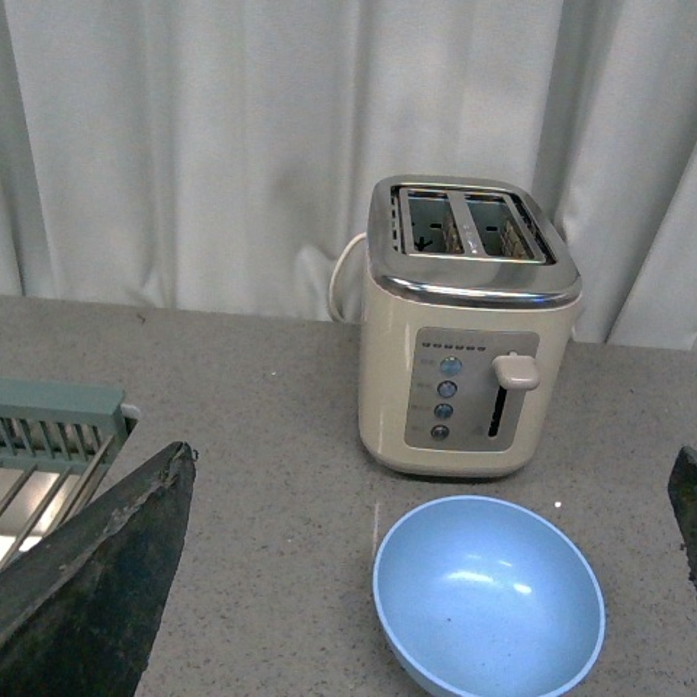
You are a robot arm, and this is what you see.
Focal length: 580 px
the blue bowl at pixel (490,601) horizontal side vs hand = right
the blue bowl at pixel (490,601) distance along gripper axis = 17.4 cm
